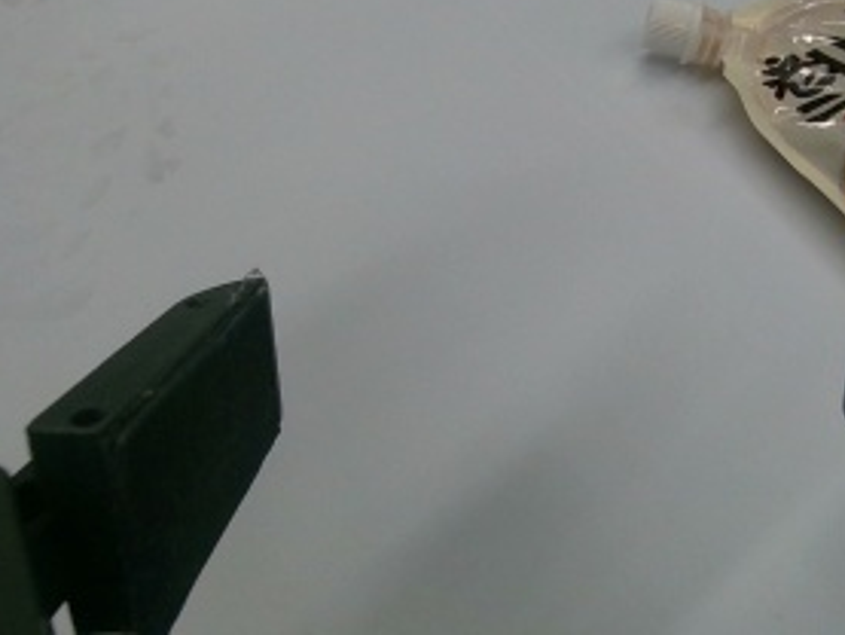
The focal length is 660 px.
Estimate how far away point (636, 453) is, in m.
0.151
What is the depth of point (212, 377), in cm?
7.8
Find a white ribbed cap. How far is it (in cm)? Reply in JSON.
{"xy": [681, 25], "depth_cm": 21.9}
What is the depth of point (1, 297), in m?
0.200
